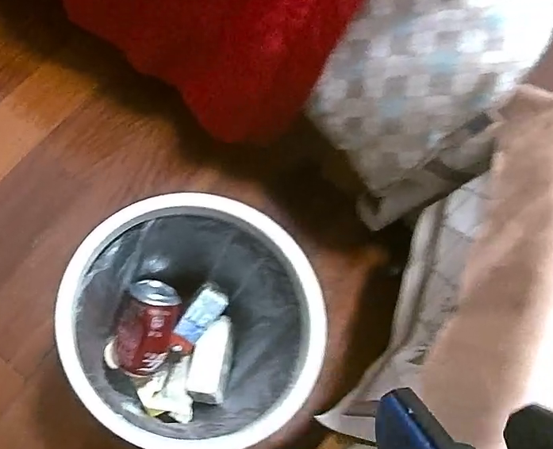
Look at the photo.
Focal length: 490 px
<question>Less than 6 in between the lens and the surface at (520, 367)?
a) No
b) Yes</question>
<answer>a</answer>
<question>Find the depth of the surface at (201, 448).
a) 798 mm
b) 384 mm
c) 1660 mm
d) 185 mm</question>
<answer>b</answer>
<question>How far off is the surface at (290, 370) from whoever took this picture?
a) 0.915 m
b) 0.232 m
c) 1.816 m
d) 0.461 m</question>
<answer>d</answer>
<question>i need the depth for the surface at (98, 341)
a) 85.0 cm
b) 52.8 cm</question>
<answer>b</answer>
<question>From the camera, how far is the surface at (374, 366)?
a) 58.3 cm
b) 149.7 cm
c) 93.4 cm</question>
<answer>a</answer>
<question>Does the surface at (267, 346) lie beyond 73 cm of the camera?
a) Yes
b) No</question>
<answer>b</answer>
